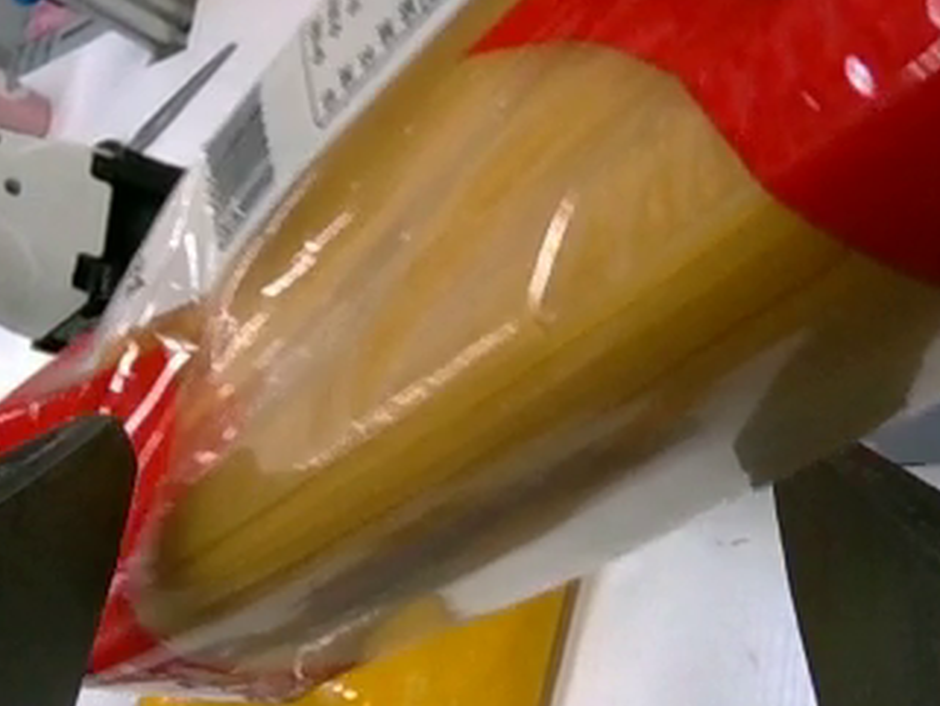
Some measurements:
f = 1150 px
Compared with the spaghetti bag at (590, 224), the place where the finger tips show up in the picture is lower.
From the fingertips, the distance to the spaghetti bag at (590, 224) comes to 2.8 inches.
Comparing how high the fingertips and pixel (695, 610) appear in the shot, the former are higher.
